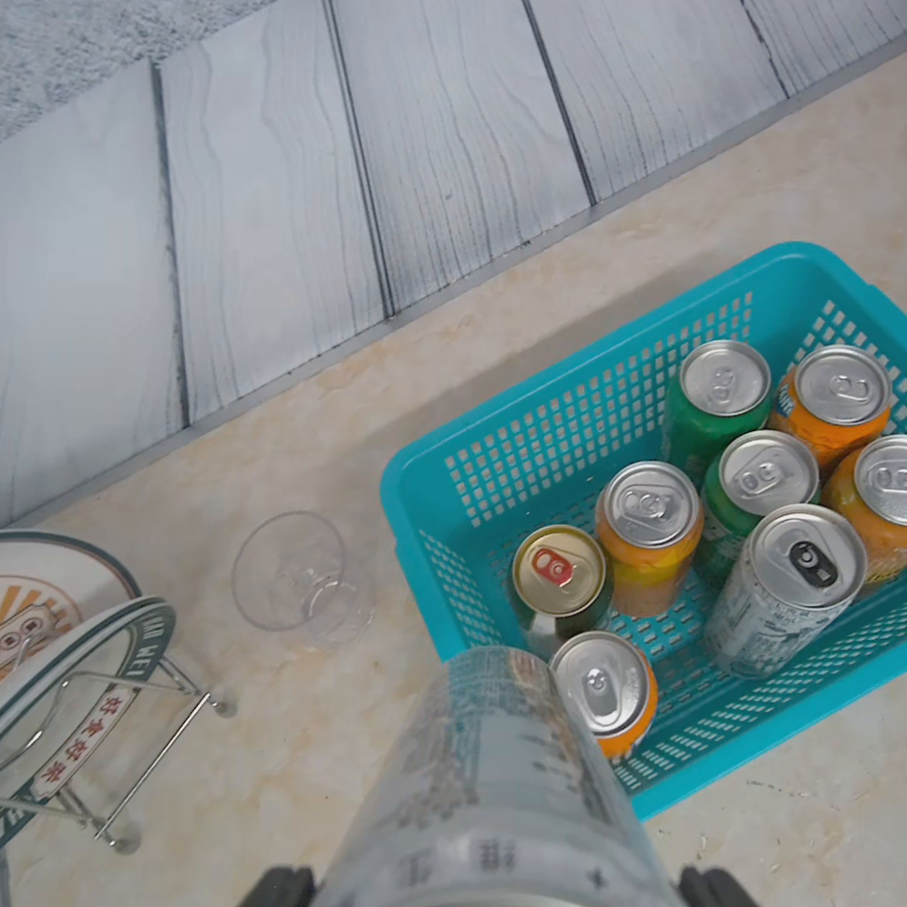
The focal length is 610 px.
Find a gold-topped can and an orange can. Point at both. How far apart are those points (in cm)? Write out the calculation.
Gold-topped can: pixel (562, 586), depth ≈ 35.1 cm
Orange can: pixel (836, 396), depth ≈ 36.0 cm
Gap across the image ≈ 19.2 cm
Depth gap = 36.0 − 35.1 = 0.9 cm
Distance = √(gap across the image² + depth gap²) = √(19.2² + 0.9²) = 19.2 cm
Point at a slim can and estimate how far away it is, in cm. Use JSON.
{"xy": [794, 582], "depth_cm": 29.5}
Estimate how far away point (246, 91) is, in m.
0.433
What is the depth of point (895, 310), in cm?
38.4
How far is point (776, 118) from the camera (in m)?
0.607
